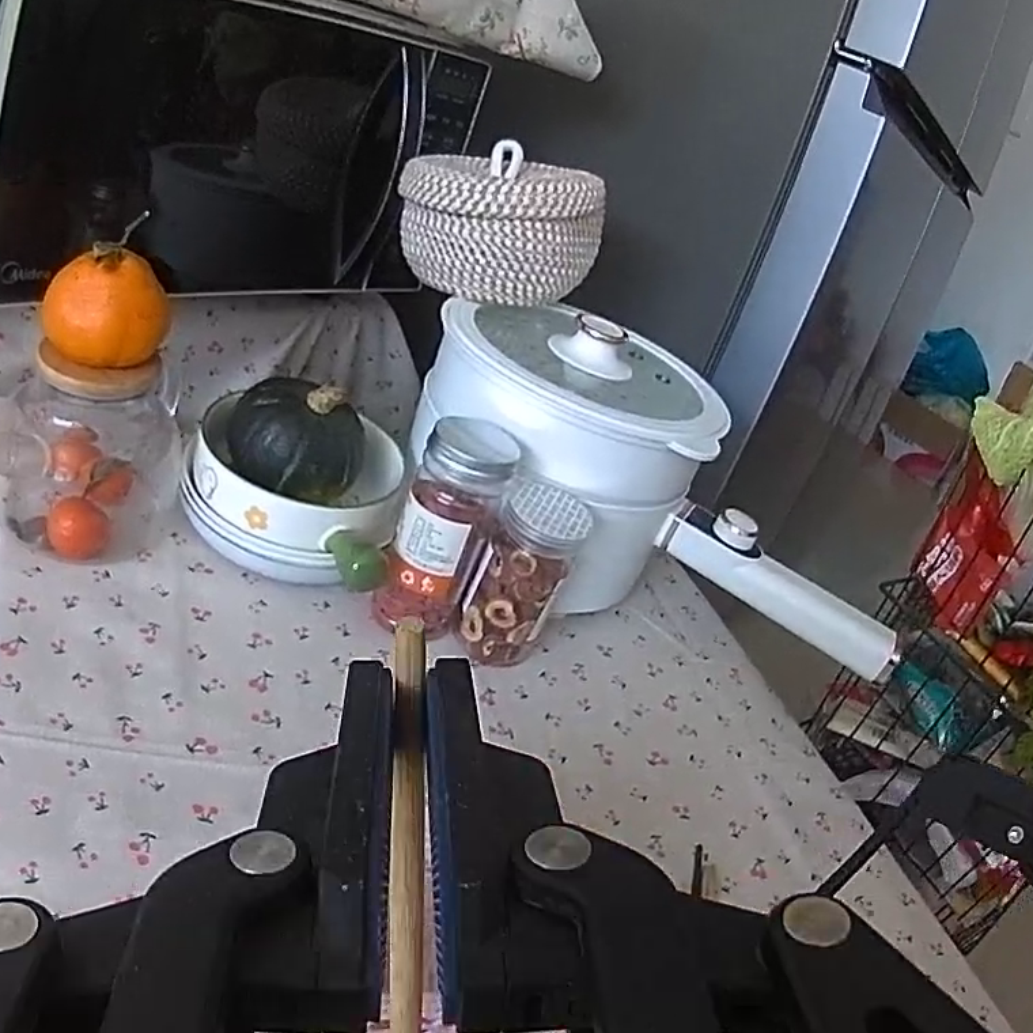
Looking at the dark squash near <288, 431>, how wide is it?
0.097 m.
Give the depth of the tall grey fridge near <817, 26> relative to the camera.
0.659 m.
